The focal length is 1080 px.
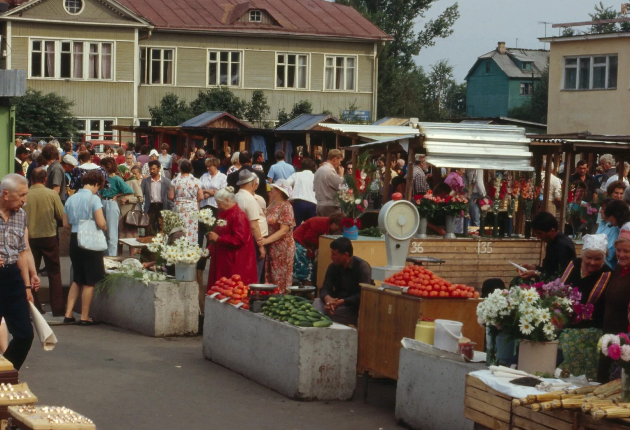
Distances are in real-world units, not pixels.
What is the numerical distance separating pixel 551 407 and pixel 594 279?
2.35 metres

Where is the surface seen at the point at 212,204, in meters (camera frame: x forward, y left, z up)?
(18.58, 1.76, 0.19)

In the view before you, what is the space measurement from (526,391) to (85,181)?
7.56 m

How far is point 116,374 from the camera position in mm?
10315

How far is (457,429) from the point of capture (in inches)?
319

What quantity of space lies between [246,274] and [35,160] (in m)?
9.61

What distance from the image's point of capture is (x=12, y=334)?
8.53m

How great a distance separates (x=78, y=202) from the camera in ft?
41.7

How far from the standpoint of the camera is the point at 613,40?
4607 centimetres

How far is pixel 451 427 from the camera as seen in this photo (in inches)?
322

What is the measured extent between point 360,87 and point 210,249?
43283 millimetres

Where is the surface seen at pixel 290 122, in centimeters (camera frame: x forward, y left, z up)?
(3683, 85, 315)

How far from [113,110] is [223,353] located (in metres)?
40.6

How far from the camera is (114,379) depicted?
33.2ft

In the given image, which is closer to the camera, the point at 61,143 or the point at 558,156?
the point at 558,156

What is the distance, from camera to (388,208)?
11249 millimetres

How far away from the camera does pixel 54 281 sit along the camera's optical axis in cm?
1365

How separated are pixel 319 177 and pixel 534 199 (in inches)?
145

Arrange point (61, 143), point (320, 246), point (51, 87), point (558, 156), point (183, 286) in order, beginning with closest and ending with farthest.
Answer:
point (183, 286), point (320, 246), point (558, 156), point (61, 143), point (51, 87)

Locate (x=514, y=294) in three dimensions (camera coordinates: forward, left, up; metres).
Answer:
(7.66, -1.42, -0.57)

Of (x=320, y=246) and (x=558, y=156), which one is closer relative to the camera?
(x=320, y=246)

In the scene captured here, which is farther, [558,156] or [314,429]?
[558,156]

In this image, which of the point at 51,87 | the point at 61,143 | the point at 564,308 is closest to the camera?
the point at 564,308
